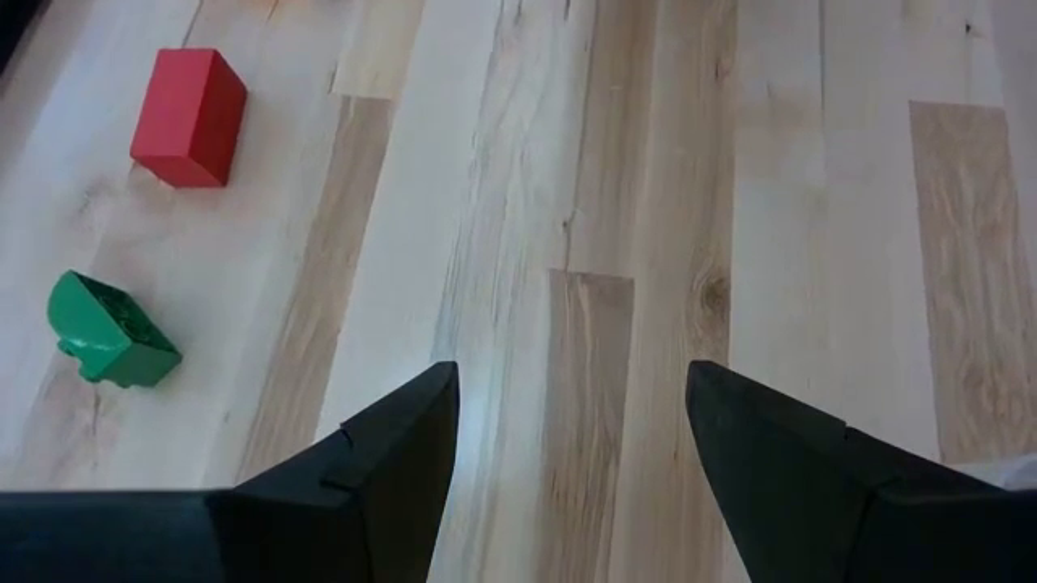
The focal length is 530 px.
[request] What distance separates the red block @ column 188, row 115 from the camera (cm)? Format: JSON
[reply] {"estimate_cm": 24.3}
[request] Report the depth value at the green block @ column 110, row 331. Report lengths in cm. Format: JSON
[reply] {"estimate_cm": 21.1}
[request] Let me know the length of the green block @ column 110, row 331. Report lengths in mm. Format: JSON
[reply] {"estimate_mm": 57}
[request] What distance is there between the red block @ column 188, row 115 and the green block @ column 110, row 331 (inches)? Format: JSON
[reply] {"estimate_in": 4.1}
